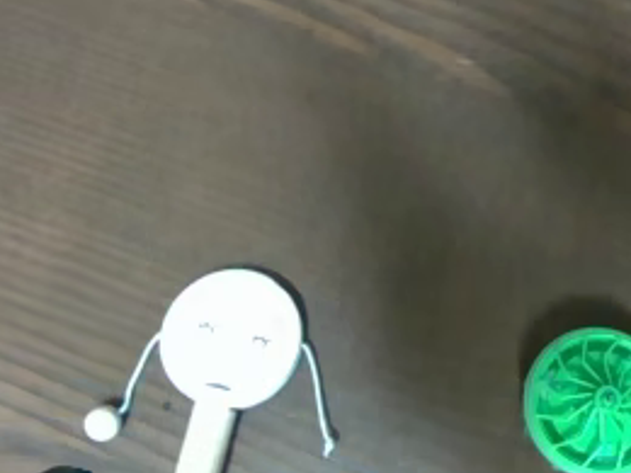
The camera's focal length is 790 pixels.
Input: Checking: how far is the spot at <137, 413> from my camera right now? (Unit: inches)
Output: Approximately 11.8 in.
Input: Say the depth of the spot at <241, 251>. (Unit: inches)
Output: 12.3 in, roughly.
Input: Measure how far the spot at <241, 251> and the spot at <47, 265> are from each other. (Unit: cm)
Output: Roughly 7.3 cm in a straight line.
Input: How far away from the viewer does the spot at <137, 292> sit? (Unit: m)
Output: About 0.314 m from the camera.
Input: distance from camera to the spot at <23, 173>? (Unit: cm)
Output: Its depth is about 33.3 cm.
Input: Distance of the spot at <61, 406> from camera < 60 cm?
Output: Yes.
